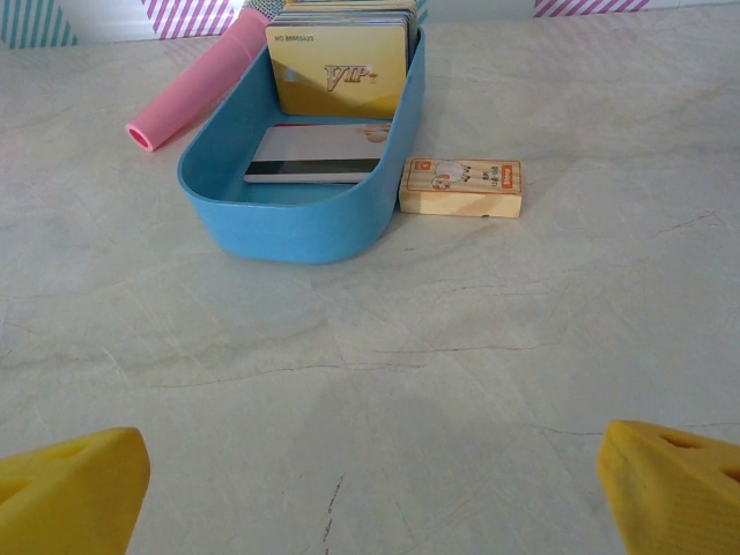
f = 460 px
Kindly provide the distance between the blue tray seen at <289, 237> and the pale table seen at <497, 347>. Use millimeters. 100 millimeters
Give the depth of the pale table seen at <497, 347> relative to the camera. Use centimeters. 18.4 centimeters
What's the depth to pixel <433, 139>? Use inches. 11.1 inches
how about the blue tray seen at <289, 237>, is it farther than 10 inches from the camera no
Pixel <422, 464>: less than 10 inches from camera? yes
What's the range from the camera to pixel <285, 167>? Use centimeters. 26.7 centimeters
